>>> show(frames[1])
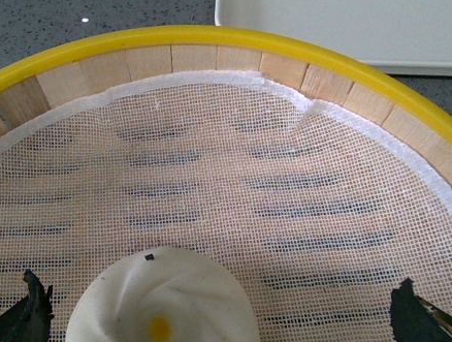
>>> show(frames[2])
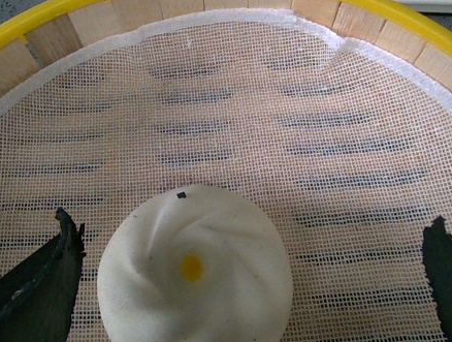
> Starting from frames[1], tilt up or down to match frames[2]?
down
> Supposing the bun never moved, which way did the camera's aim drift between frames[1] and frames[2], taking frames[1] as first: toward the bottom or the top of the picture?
the bottom
